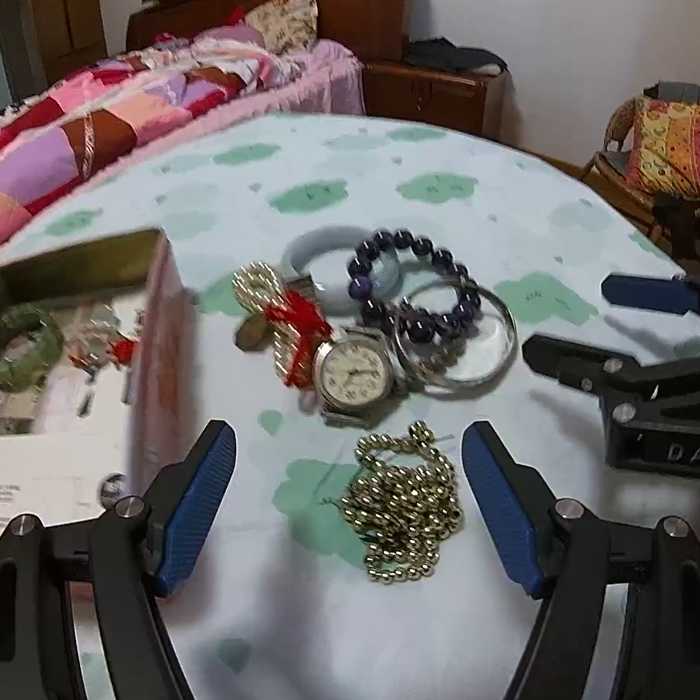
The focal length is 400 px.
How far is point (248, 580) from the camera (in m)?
0.123
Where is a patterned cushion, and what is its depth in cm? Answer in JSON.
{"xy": [286, 21], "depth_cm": 136.3}
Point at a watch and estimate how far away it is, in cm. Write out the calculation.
Pixel: (359, 374)
Edges: (345, 327), (370, 423)
Apparent span = sqrt((370 - 345)^2 + (423 - 327)^2) = 99 px
Actual span: about 4.6 cm
Depth = focal length * actual span / apparent span = 400 * 4.6 / 99 = 18.6 cm
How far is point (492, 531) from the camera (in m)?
0.087
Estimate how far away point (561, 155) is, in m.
1.574
